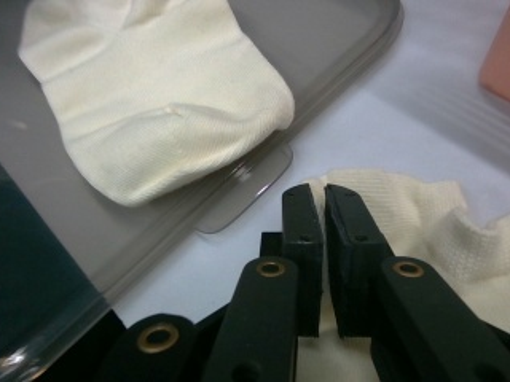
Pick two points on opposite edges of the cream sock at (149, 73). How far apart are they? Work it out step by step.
Actual span ≈ 8.1 cm
Endpoints: (56, 119), (240, 29)
Span in pixels = √((240 - 56)² + (119 - 29)²) = 205 px
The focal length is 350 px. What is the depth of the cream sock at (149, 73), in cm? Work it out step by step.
Distance from the camera = focal length · actual span / span in pixels = 350 · 8.1 / 205 = 13.8 cm
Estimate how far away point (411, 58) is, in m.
0.146
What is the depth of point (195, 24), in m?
0.144
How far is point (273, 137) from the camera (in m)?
0.132
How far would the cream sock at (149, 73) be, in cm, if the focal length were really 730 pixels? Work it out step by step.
Distance from the camera = focal length · actual span / span in pixels = 730 · 8.1 / 205 = 28.8 cm
